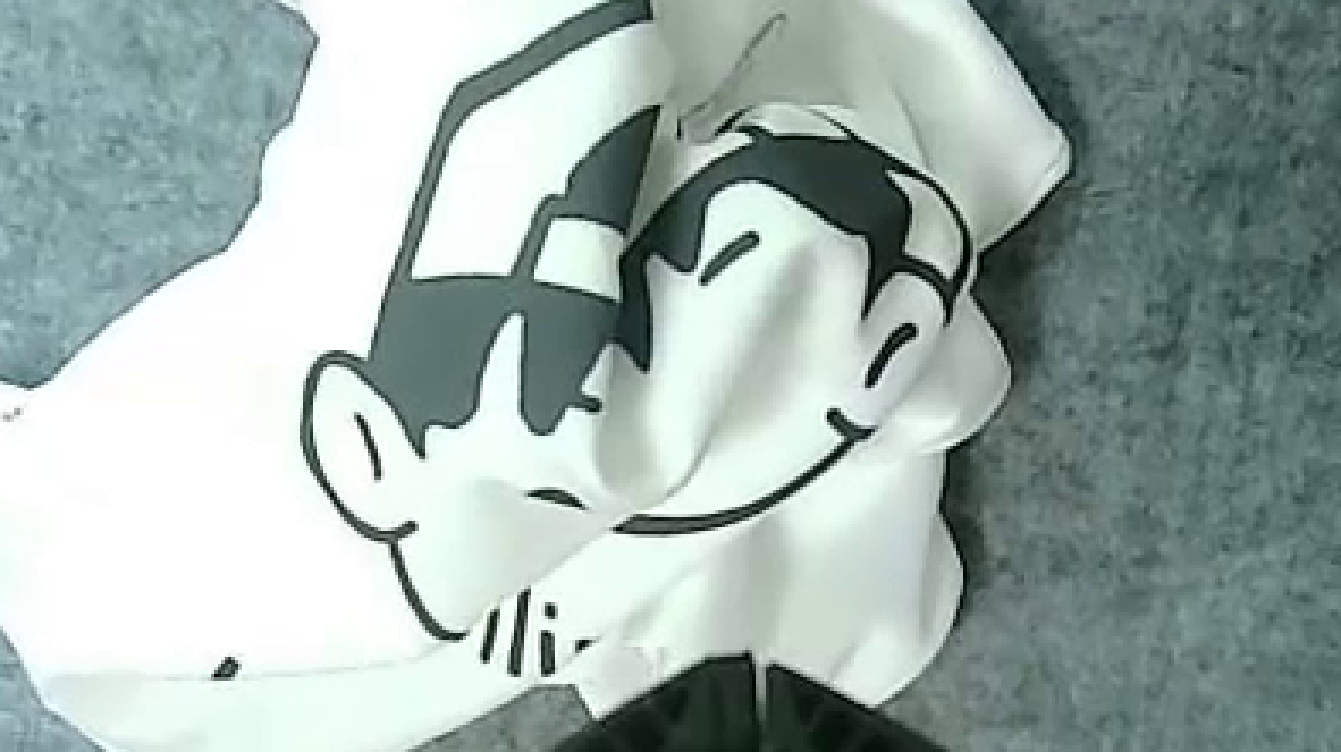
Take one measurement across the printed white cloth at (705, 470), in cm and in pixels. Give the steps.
True size ≈ 12.9 cm
Opposite edges: (263, 168), (946, 634)
Size in pixels = √((946 − 263)² + (634 − 168)²) = 827 px
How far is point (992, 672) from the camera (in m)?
0.270
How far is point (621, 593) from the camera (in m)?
0.247
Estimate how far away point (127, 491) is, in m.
0.246
